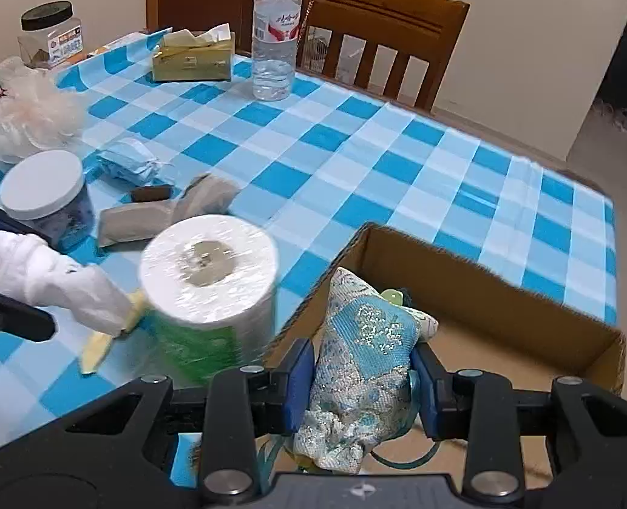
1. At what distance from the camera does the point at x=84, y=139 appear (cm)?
57 cm
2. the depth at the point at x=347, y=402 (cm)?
12 cm
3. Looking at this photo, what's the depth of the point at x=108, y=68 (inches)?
28 in
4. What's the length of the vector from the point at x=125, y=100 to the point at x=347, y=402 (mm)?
669 mm
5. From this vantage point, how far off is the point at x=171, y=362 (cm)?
35 cm
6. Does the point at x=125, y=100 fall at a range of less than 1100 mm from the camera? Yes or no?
yes
